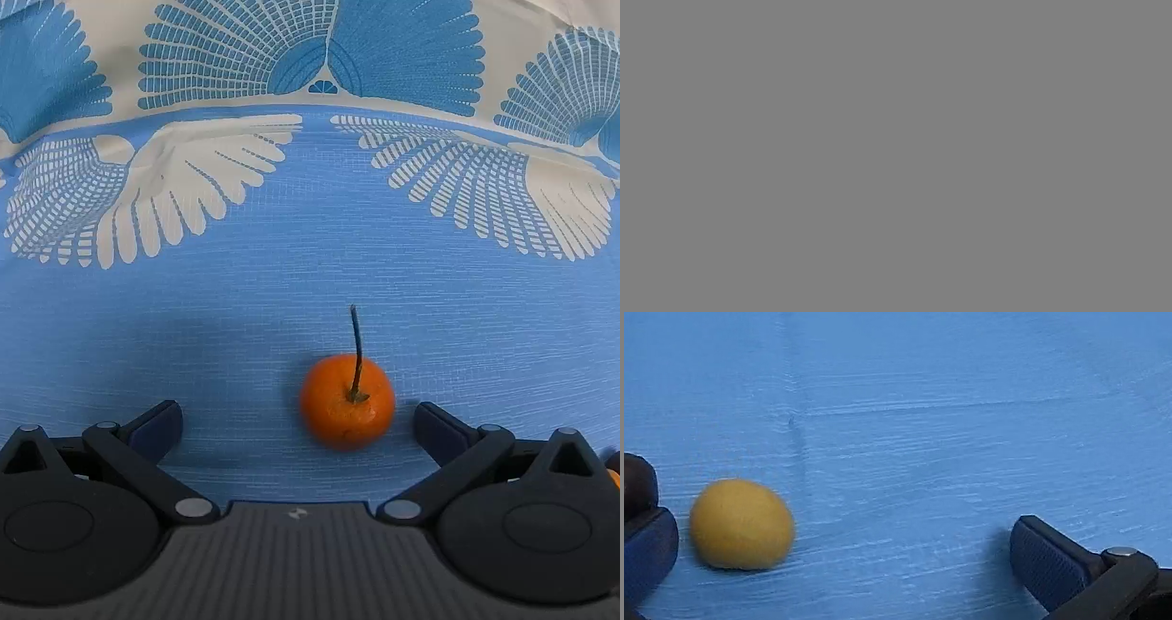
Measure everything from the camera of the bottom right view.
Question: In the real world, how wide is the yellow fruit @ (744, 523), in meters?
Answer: About 0.03 m across.

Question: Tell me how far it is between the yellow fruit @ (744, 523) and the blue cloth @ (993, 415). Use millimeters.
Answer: The distance is about 107 mm.

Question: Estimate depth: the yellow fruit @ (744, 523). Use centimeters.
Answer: The depth is 13 cm.

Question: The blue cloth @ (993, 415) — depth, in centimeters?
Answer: Estimated at 20 cm.

